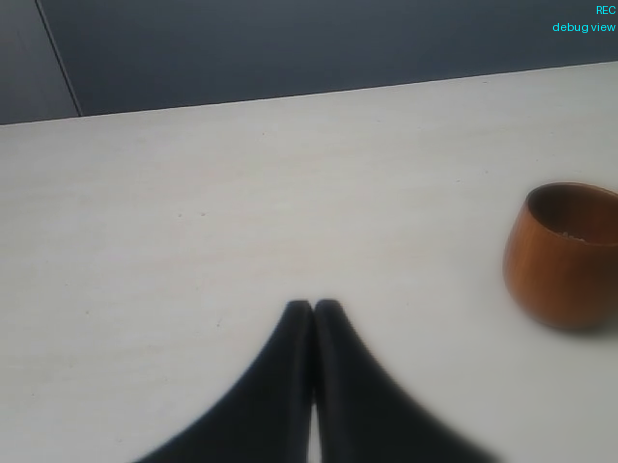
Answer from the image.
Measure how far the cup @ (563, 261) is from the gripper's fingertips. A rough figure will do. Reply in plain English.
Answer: Approximately 8in.
